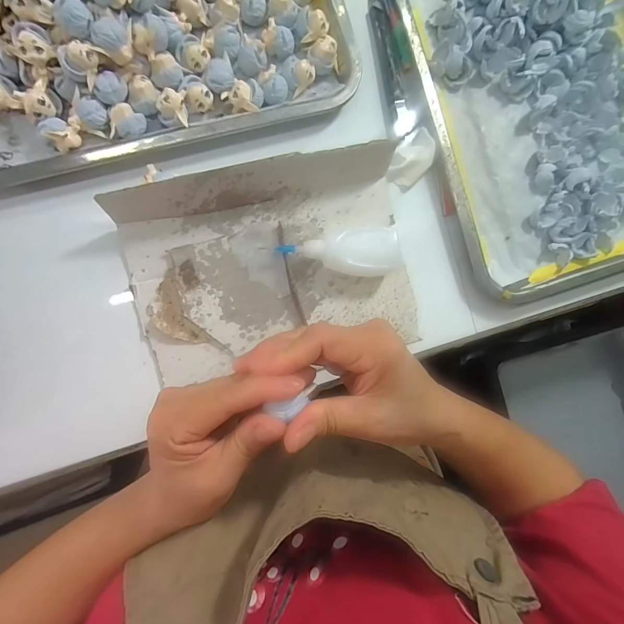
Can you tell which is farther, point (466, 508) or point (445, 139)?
point (445, 139)

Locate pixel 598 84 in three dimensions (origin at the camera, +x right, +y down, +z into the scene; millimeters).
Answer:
(278, -221, 362)

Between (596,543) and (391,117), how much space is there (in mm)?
369

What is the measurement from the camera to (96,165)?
0.296 metres

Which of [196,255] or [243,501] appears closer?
[243,501]

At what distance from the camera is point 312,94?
0.335 meters

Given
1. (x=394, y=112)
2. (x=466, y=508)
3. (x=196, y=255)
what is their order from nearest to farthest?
(x=466, y=508) → (x=196, y=255) → (x=394, y=112)

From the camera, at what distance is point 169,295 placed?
1.012 ft

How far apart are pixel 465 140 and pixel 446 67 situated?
0.067 metres

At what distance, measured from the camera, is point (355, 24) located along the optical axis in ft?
1.144

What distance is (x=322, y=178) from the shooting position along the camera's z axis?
319 mm

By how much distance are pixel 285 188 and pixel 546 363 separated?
2.041 ft

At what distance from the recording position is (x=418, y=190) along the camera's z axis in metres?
0.358

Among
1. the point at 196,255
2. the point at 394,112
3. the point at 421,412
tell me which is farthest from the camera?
the point at 394,112

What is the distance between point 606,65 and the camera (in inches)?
14.07

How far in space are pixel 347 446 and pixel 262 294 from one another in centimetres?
14.3

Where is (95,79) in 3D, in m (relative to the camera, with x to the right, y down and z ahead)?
(-0.164, -0.176, 0.282)

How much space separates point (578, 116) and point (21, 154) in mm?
504

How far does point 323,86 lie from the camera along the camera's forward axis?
337 mm

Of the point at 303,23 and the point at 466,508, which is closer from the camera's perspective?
the point at 466,508

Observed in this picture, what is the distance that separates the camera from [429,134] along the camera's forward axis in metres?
0.342

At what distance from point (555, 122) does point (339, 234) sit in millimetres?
251

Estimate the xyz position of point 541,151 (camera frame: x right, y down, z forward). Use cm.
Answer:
(22.4, -15.6, 36.3)
